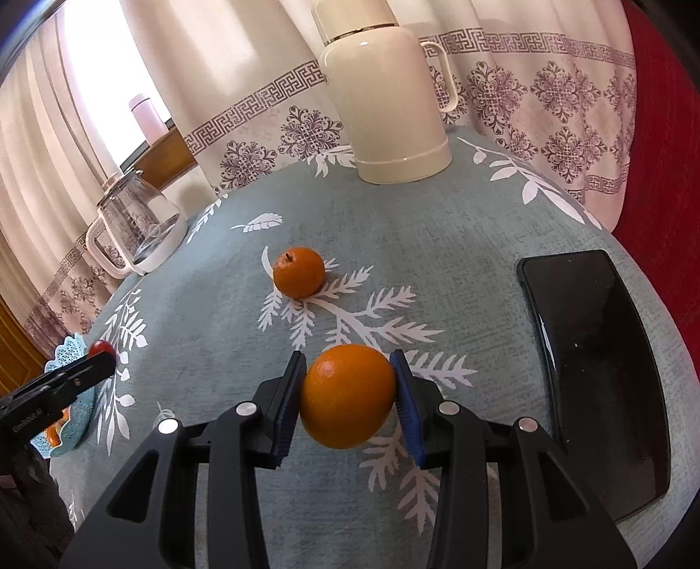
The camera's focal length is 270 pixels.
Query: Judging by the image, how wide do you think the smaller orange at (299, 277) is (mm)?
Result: About 40 millimeters.
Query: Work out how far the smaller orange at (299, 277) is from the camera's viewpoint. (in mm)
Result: About 190 millimeters.
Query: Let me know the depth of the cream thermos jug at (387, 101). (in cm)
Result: About 22.4 centimeters.
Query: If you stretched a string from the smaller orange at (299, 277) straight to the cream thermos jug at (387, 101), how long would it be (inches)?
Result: About 7.9 inches.
